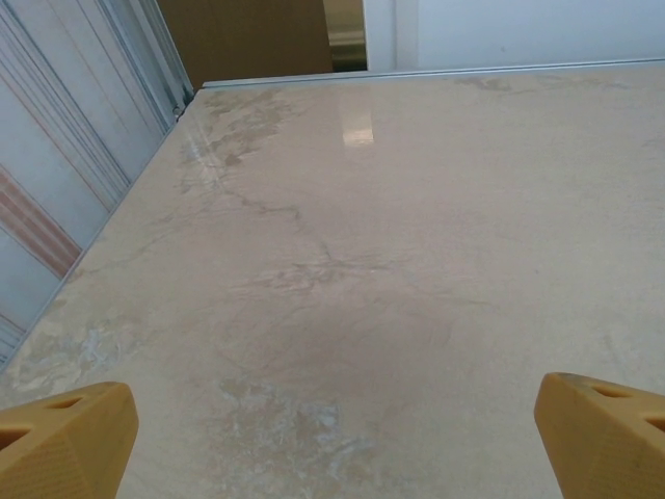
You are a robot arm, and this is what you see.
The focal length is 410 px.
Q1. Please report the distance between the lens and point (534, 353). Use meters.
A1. 0.219 m

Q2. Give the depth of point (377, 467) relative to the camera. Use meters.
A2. 0.195 m

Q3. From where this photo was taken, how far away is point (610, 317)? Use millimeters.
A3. 225 mm

